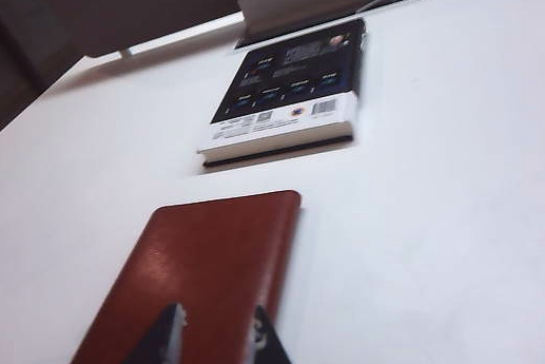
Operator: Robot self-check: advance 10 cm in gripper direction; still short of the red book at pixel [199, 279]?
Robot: yes
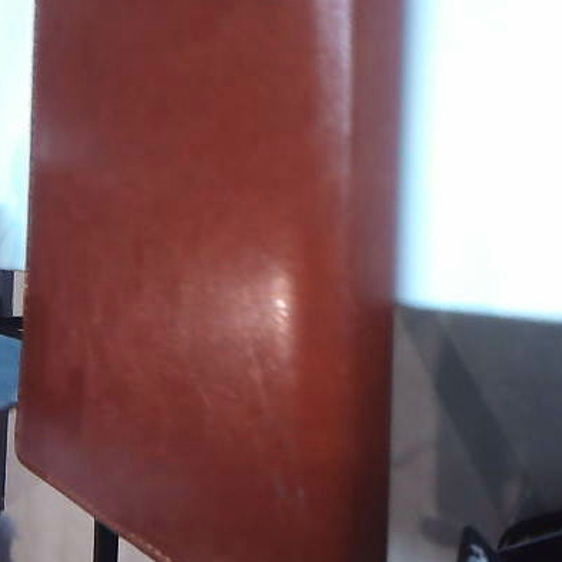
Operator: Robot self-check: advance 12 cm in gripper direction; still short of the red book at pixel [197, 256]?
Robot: no
